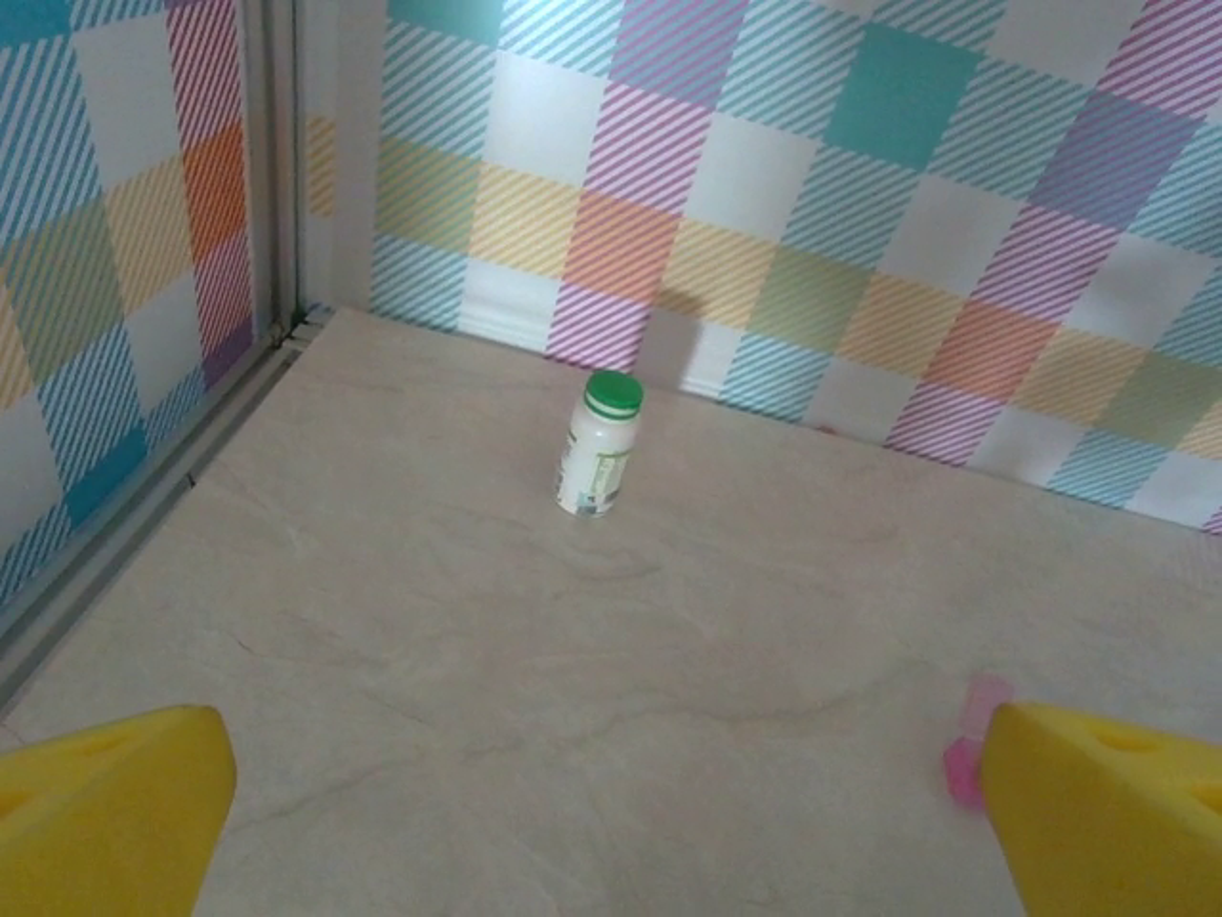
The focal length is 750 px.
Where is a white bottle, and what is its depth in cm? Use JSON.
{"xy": [600, 428], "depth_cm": 51.6}
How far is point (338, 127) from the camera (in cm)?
62.4
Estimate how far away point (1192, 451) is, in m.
0.721
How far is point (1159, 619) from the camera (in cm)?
64.1
